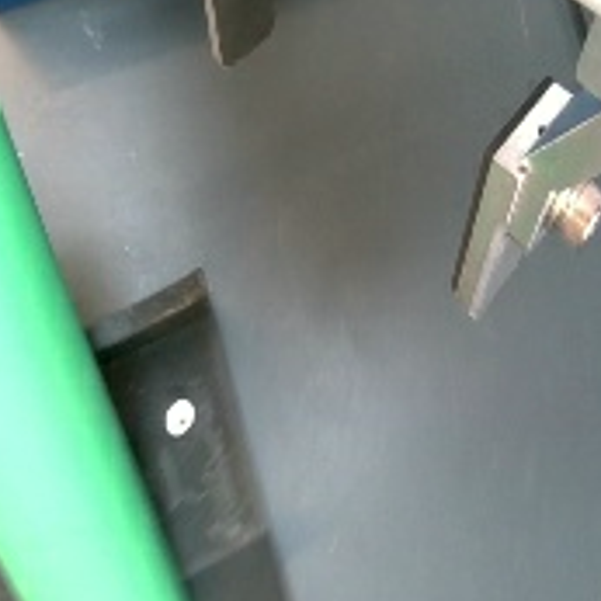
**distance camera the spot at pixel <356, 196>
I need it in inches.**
Around 9.7 in.

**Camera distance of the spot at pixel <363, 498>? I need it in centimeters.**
Around 23.9 cm.

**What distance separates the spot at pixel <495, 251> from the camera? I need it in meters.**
Around 0.115 m.

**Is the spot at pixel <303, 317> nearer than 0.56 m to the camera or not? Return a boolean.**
True

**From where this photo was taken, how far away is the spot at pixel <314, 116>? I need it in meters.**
Around 0.246 m.

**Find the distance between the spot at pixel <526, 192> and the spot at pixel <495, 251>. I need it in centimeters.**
Around 1.3 cm.

